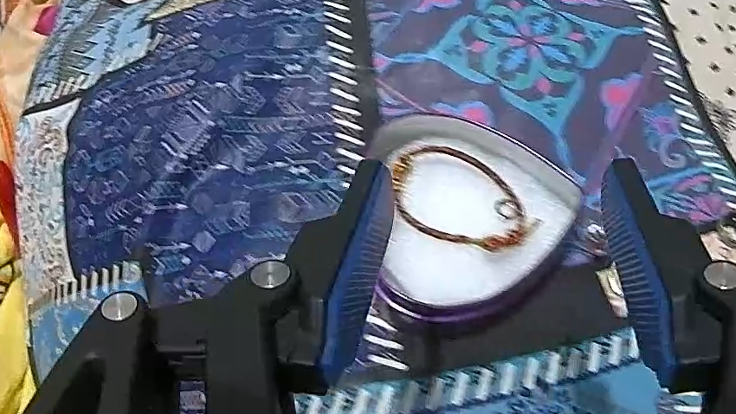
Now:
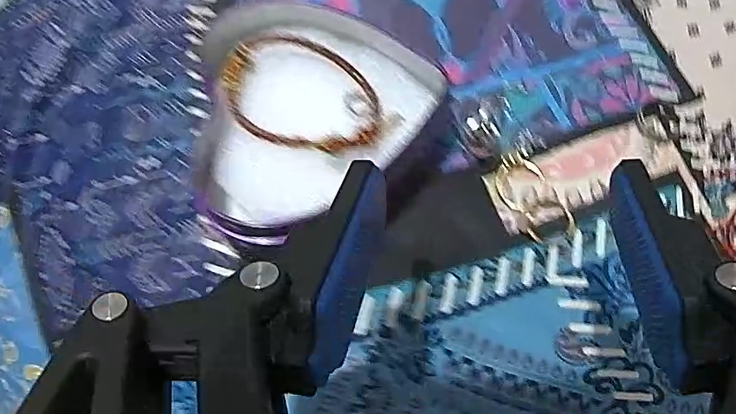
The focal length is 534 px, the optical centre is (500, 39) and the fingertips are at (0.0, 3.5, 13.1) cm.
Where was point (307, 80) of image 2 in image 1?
[462, 187]
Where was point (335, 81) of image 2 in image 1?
[485, 189]
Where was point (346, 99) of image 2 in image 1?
[497, 205]
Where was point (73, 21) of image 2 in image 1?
[216, 101]
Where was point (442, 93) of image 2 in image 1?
[578, 207]
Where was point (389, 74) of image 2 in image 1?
[525, 184]
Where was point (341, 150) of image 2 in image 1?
[498, 248]
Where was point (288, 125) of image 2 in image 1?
[449, 223]
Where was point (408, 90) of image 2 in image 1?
[543, 200]
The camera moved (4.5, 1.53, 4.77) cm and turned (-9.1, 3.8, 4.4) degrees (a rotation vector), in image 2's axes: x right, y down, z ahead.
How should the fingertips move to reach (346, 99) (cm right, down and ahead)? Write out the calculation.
Match in image 1: (497, 205)
Lens distortion: small
Corrected for the turn = (497, 205) rotated by (9.1, -3.8, -4.4) degrees = (471, 117)
Shift in x = 471 − 346 = 125 px
Pixels from centre = 471 − 500 = -29 px
Depth = (focal length × move right − pixels from centre × move ahead) ÷ shift = (534 × 4.5 − (-29) × 4.77) ÷ 125 = (2403 − (-138.33)) ÷ 125 = 2541.33 ÷ 125 = 20.3 cm
Right of the camera = (x − centre x) × depth ÷ focal length = (346 − 500) × 20.3 ÷ 534 = -5.9 cm
Down from the camera = (y − centre y) × depth ÷ focal length = (99 − 39) × 20.3 ÷ 534 = 2.3 cm
From the fingertips = (right, down, depth) − fingertips = (-5.9, 2.3, 20.3) − (0.0, 3.5, 13.1) = (-5.9, -1.2, 7.2) cm
If I closed now, would that point be between the fingertips? no
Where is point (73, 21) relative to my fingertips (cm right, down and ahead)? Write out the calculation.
Match in image 1: (216, 101)
Lens distortion: too large to triangulate
Depth ≈ 20.3 cm
Right of the camera ≈ -21.3 cm
Down from the camera ≈ -0.9 cm
From the fingertips = (right, down, depth) − fingertips = (-21.3, -0.9, 20.3) − (0.0, 3.5, 13.1) = (-21.3, -4.4, 7.2) cm
If I closed now, would that point be between the fingertips? no
